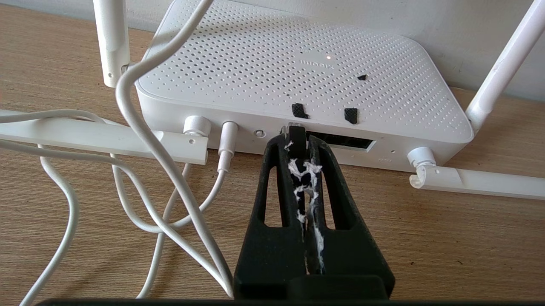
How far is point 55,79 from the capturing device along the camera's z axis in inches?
7.31

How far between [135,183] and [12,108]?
0.106m

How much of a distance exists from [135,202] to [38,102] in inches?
3.94

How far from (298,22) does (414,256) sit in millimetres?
180

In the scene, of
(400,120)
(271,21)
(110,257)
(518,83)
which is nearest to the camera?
(110,257)

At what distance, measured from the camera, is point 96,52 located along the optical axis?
0.209 m

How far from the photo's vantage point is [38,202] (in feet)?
0.444

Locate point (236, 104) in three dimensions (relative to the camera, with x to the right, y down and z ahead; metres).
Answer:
(-0.019, -0.028, 0.148)

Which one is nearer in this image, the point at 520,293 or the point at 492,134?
the point at 520,293

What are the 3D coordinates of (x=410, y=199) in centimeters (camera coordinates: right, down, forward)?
(8.9, 2.7, 17.7)

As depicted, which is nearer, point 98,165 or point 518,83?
point 98,165

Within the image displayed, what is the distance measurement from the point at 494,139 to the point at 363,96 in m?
0.141

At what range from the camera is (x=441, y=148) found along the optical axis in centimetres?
16.9

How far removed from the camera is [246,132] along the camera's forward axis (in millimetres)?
158

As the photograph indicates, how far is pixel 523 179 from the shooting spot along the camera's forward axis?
17.9 centimetres

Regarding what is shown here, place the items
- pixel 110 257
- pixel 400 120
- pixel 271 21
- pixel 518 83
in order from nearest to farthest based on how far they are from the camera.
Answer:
pixel 110 257
pixel 400 120
pixel 271 21
pixel 518 83

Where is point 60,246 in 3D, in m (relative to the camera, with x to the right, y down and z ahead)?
(-0.091, 0.038, 0.117)

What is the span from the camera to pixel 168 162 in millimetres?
78

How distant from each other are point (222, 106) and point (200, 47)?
5.2cm

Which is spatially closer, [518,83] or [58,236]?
[58,236]

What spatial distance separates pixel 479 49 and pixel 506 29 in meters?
0.023

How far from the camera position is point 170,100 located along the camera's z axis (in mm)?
142

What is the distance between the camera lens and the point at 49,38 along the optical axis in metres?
0.209
